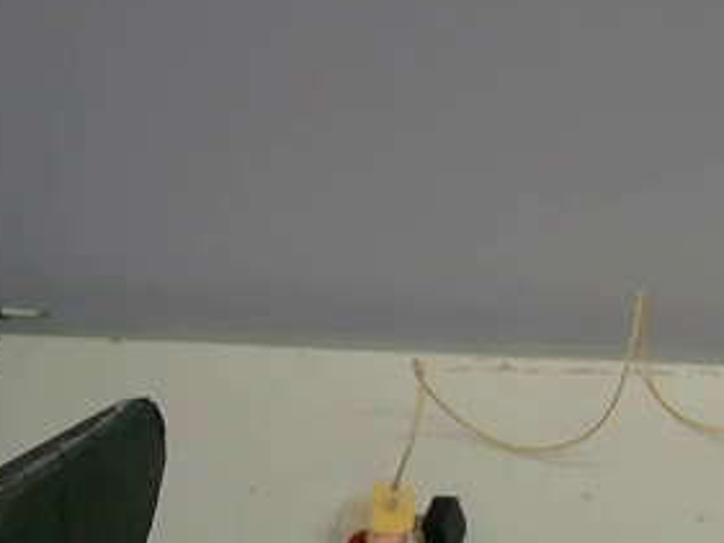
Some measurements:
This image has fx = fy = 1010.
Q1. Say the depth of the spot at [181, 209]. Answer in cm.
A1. Depth: 84.5 cm.

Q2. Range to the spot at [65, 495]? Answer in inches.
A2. Its depth is about 4.7 in.

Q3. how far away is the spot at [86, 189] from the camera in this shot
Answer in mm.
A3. Roughly 836 mm.

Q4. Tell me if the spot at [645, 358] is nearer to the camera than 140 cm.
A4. yes

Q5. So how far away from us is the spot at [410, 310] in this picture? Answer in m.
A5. Estimated at 0.903 m.

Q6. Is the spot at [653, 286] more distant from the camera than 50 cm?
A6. yes

